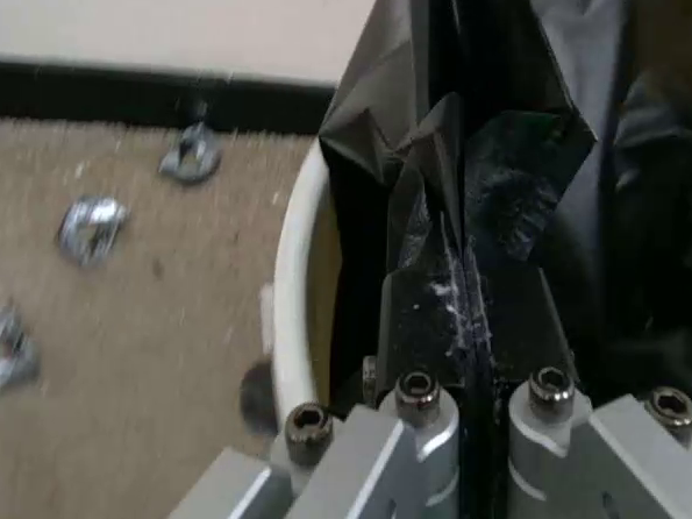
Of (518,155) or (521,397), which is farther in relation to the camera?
(518,155)

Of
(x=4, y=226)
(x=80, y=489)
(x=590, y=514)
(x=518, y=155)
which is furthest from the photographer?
(x=4, y=226)

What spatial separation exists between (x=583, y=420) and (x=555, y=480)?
1.2 centimetres

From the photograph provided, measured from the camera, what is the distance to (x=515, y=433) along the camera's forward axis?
0.096 metres

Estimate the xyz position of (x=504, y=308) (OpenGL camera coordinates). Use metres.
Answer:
(0.034, -0.008, -0.119)

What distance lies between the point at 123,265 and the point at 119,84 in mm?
144

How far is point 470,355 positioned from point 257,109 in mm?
526

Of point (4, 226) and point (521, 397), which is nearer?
point (521, 397)

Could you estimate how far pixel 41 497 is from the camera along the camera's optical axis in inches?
16.32

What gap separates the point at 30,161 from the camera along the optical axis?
557mm

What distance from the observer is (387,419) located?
9.2 centimetres

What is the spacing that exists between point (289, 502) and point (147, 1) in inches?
20.25

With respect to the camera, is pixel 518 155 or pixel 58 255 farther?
pixel 58 255

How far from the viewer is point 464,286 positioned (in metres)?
0.126

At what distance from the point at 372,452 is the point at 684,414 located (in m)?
0.051

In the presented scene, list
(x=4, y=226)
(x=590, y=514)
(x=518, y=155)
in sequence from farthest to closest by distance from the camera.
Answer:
1. (x=4, y=226)
2. (x=518, y=155)
3. (x=590, y=514)

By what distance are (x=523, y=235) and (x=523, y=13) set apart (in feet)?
0.144

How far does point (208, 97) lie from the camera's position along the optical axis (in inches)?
23.27

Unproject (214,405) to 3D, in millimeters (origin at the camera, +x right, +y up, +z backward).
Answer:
(-100, -85, -465)

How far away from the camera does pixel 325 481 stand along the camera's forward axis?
0.276 feet

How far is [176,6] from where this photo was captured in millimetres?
538

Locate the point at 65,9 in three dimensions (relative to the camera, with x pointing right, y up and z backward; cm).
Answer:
(-24.7, 16.8, -52.8)

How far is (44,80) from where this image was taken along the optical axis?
1.834ft
